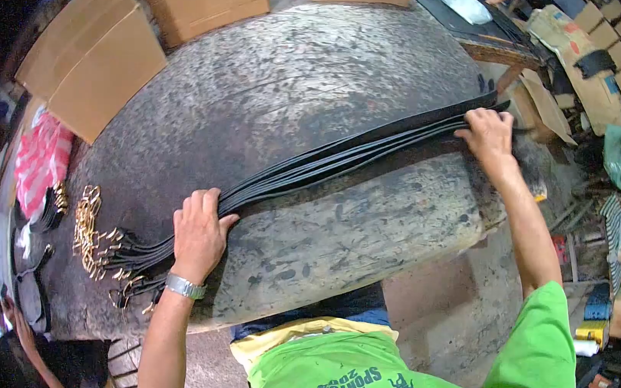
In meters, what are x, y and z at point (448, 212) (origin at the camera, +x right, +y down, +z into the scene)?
(0.250, 0.031, 0.377)

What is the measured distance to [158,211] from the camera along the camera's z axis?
0.39 m

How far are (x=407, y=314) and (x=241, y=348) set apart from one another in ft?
2.98

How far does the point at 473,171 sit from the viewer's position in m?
0.40

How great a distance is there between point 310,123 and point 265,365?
18.99 inches

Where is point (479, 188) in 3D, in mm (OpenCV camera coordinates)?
(336, -19, 386)

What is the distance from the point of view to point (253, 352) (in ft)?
1.32

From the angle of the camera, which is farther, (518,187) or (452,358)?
(452,358)

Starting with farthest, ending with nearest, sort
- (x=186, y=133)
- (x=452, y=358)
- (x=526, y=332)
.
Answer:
(x=452, y=358) → (x=186, y=133) → (x=526, y=332)

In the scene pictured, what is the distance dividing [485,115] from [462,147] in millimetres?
92

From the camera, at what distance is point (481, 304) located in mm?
957

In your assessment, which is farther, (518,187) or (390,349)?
(390,349)

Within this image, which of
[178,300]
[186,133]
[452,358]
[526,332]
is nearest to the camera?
[526,332]

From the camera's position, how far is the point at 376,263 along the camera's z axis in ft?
1.18

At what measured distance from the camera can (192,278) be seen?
28.3cm

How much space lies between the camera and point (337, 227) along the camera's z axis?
0.38m

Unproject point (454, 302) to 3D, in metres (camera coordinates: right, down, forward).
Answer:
(0.754, 0.571, 0.989)

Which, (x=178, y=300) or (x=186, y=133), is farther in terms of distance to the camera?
(x=186, y=133)

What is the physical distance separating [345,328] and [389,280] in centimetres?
72.4

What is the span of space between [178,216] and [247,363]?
1.122ft

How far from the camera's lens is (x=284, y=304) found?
35.2cm

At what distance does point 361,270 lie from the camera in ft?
1.17

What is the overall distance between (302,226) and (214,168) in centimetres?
20.1
